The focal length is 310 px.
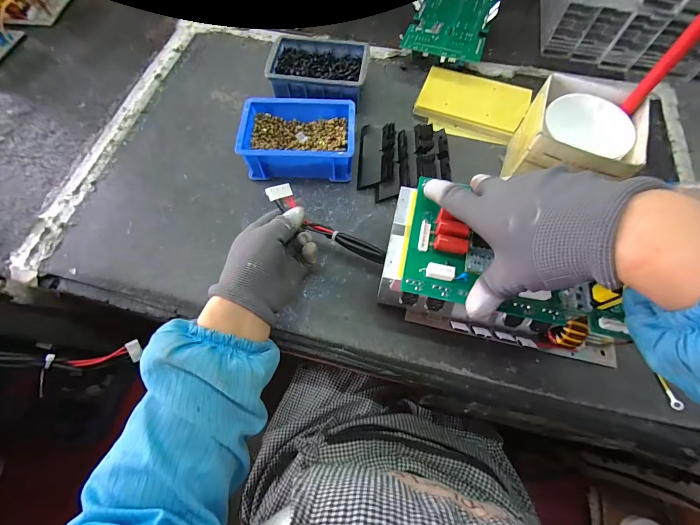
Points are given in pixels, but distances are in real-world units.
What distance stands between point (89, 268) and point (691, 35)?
2.260ft

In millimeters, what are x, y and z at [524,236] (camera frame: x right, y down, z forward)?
(110, -17, 198)

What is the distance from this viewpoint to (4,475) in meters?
0.736

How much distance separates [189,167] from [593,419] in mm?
580

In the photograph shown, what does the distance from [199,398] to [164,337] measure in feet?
0.192

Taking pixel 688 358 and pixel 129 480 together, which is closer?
pixel 688 358

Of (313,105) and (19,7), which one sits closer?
(313,105)

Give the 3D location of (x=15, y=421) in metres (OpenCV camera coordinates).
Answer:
(-0.795, 0.377, 0.743)

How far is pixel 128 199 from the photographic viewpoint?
1.390ft

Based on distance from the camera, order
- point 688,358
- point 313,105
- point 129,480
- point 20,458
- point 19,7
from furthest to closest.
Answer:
point 20,458 > point 19,7 > point 313,105 > point 129,480 > point 688,358

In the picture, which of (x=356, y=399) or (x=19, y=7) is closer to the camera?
(x=356, y=399)

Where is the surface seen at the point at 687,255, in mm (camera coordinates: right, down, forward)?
(159, -3, 147)

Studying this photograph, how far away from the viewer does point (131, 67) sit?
55.4 centimetres

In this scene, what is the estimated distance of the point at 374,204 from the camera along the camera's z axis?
0.427 m

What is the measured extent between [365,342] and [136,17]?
75.6cm

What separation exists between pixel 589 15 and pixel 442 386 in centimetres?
64.2

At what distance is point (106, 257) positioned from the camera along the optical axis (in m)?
0.385

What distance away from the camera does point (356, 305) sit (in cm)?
36.5

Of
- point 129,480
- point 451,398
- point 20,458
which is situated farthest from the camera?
point 20,458

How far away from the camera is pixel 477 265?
0.902 feet

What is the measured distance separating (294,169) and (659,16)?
0.639 m

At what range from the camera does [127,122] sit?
488mm

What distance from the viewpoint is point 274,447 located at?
16.52 inches
